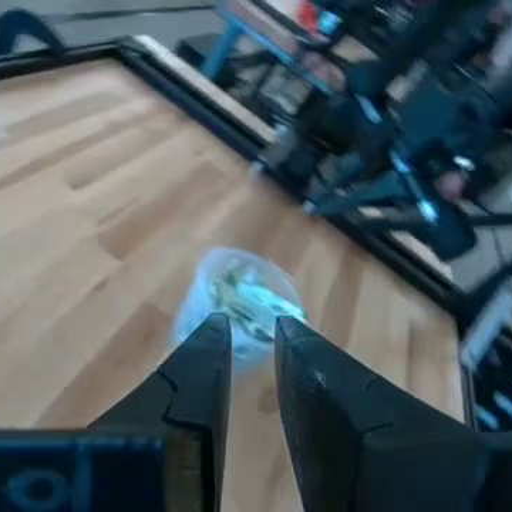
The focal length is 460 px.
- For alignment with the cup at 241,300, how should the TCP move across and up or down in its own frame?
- Right by 1.1 centimeters; down by 10.9 centimeters.
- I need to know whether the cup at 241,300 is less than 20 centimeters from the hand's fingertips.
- Nope.
